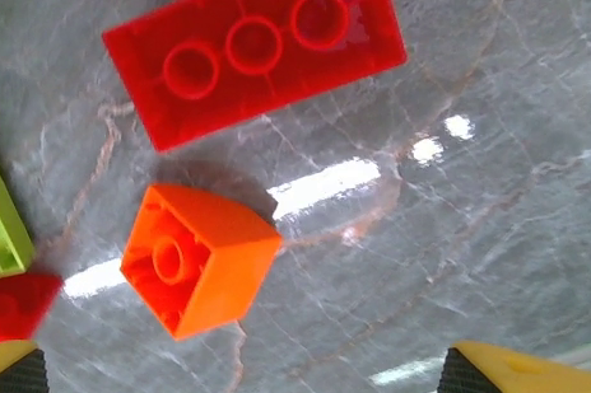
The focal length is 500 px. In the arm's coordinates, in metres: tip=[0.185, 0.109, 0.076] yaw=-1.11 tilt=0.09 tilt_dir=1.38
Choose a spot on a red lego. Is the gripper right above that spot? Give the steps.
Red lego: pixel (299, 27)
Where the gripper would land: (255, 234)
Offset right in the picture ≈ 0.010 m
Offset up in the picture ≈ 0.055 m
Picture right, in the arm's axes = (cos(yaw), sin(yaw)) = (cos(-1.11), sin(-1.11)) = (0.445, -0.896)
Picture up, in the arm's axes = (-sin(yaw), cos(yaw)) = (0.896, 0.445)
Move = offset right × picture right + offset up × picture up = 0.010 × (0.445, -0.896) + 0.055 × (0.896, 0.445) = (0.054, 0.016) m
Goal = tip + move = (0.185, 0.109) + (0.054, 0.016) = (0.239, 0.125) m
Length of the move = √(0.054² + 0.016²) = 0.056 m
Lined up (within 0.02 m)? 0.056 ≥ 0.02, so no
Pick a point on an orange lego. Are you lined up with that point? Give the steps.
Orange lego: pixel (200, 251)
Where the gripper would land: (255, 234)
Offset right in the picture ≈ -0.015 m
Offset up in the picture ≈ -0.004 m
Picture right, in the arm's axes = (cos(yaw), sin(yaw)) = (cos(-1.11), sin(-1.11)) = (0.445, -0.896)
Picture up, in the arm's axes = (-sin(yaw), cos(yaw)) = (0.896, 0.445)
Move = offset right × picture right + offset up × picture up = -0.015 × (0.445, -0.896) + (-0.004) × (0.896, 0.445) = (-0.010, 0.012) m
Goal = tip + move = (0.185, 0.109) + (-0.010, 0.012) = (0.175, 0.121) m
Length of the move = √((-0.010)² + 0.012²) = 0.016 m
Lined up (within 0.02 m)? 0.016 < 0.02, so yes
